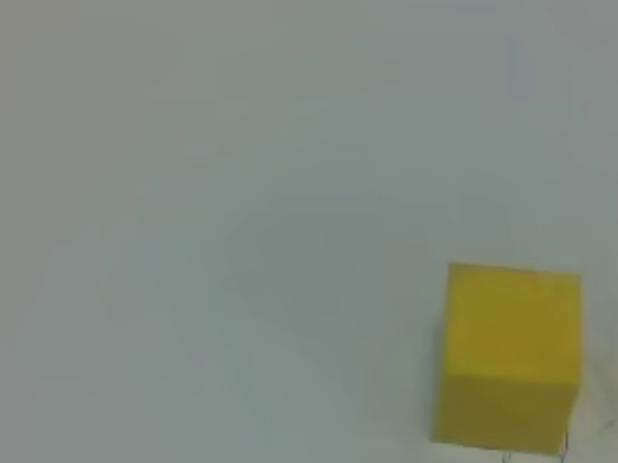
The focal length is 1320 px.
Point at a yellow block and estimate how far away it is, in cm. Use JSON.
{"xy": [512, 361], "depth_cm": 36.5}
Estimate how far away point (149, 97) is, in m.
0.49
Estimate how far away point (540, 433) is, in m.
0.39
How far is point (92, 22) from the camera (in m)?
0.51
